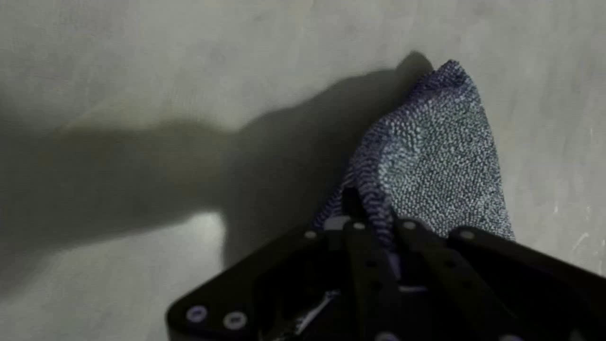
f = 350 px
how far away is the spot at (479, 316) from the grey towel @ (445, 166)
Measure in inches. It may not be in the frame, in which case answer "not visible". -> 5.9
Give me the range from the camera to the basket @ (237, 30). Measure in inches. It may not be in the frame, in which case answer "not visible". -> not visible
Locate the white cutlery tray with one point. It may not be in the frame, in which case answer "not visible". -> not visible
